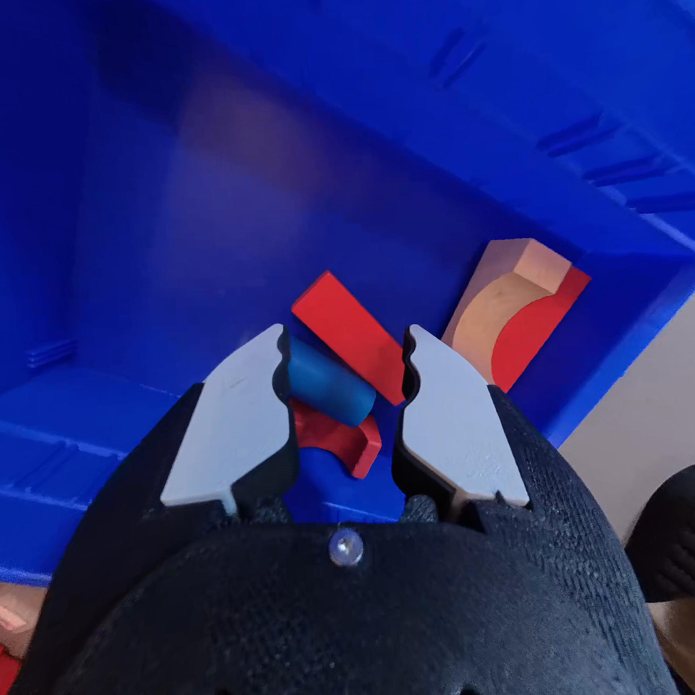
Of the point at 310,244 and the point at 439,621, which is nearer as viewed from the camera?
the point at 439,621

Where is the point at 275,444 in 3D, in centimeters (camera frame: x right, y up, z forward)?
(-1.8, -2.4, 7.2)

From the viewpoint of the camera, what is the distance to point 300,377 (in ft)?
0.51

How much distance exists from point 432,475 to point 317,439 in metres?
0.14

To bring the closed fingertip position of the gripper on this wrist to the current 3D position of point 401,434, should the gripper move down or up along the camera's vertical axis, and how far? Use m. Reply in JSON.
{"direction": "down", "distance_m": 0.032}

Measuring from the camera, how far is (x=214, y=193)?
5.76 inches

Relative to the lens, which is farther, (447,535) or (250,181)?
(250,181)

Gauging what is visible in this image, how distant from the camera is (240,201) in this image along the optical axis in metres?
0.15

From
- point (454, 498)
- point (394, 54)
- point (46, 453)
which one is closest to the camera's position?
point (454, 498)

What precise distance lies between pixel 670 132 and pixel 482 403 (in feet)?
0.29

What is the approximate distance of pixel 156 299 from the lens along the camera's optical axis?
164 mm

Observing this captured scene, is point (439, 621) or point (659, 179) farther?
point (659, 179)

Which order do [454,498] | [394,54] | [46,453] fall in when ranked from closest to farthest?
[454,498] < [394,54] < [46,453]

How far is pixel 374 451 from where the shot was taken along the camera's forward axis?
7.10 inches

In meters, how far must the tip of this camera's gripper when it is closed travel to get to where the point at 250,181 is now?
0.09

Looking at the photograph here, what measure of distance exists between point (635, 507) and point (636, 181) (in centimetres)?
31.0

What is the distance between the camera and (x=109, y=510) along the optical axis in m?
0.06

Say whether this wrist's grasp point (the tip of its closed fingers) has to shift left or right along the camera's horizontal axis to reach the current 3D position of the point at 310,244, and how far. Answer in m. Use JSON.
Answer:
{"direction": "left", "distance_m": 0.020}

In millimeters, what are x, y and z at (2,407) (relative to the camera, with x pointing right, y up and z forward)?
(-166, -29, 140)

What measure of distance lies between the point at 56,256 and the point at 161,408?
0.307ft

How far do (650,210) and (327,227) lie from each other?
0.445ft

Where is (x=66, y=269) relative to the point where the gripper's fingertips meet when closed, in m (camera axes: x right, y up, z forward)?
(-0.145, 0.031, 0.006)

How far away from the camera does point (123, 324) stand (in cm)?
16.9

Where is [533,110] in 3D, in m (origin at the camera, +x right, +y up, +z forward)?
(0.058, 0.074, 0.091)

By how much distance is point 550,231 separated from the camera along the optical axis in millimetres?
164

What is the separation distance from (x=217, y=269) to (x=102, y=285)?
6.2 centimetres

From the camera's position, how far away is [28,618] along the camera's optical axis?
0.22 meters
